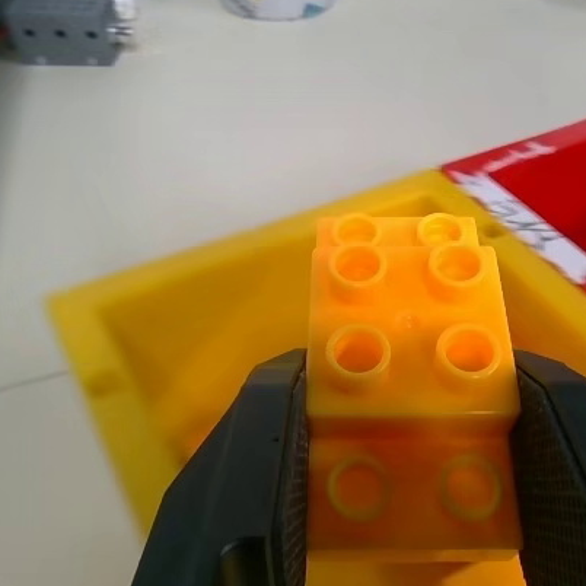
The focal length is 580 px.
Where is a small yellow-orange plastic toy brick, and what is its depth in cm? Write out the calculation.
Position in the image: (414, 368)
Opposite edges: (308, 388), (516, 385)
Size in the image = √((516 - 308)² + (388 - 385)²) = 208 px
Physical size ≈ 3.2 cm
Distance from the camera = focal length · physical size / size in the image = 580 · 3.2 / 208 = 8.9 cm
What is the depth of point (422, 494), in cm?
8.4
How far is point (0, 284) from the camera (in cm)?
24.4
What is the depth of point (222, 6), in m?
0.460
